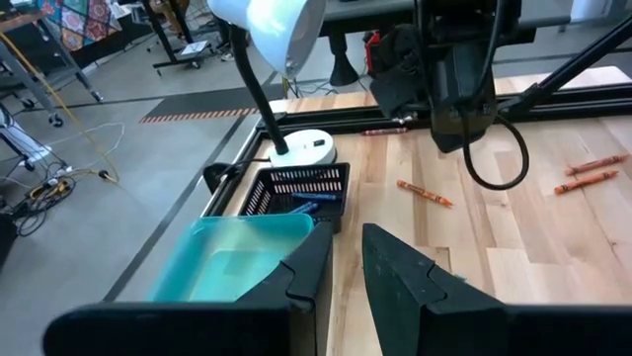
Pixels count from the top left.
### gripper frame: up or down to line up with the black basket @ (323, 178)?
Down.

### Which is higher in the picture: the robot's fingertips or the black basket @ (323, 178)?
The black basket @ (323, 178).

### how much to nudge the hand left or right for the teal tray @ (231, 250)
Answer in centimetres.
Left by 14.3 cm.

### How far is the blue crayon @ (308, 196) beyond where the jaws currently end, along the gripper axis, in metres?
0.389 m.

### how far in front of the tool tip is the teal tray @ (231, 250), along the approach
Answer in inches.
12.6 in.

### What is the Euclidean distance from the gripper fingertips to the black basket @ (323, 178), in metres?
0.411 m.

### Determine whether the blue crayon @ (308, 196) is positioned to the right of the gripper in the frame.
Nope.

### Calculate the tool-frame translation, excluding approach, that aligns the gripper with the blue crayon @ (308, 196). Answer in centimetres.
Left by 2.9 cm, down by 14.7 cm.

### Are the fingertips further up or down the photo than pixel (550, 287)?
Up.

